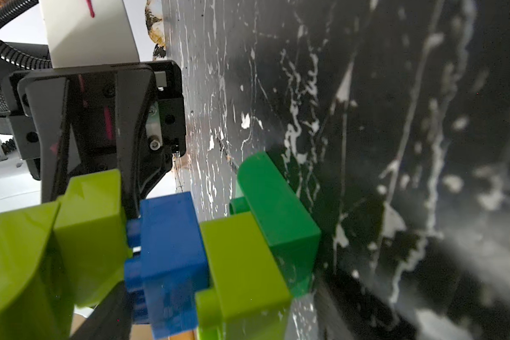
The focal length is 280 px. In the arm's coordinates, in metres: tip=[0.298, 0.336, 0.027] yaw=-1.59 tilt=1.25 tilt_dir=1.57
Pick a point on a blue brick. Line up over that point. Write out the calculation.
Blue brick: at (166, 274)
Where the gripper would land: (299, 273)
Offset right in the image ≈ 0.001 m
Offset up in the image ≈ 0.017 m
Image right, in the arm's axes = (cos(yaw), sin(yaw)) = (cos(-1.59), sin(-1.59)) = (-0.019, -1.000)
Image up, in the arm's axes = (-sin(yaw), cos(yaw)) = (1.000, -0.019)
Move = offset right * image right + offset up * image up = 0.001 * (-0.019, -1.000) + 0.017 * (1.000, -0.019) = (0.017, -0.001) m
Goal = tip + move = (0.298, 0.336) + (0.017, -0.001) = (0.315, 0.335) m
Distance to move = sqrt(0.017^2 + (-0.001)^2) = 0.017 m
Lined up to begin with (within 0.02 m)? 0.017 < 0.02, so yes
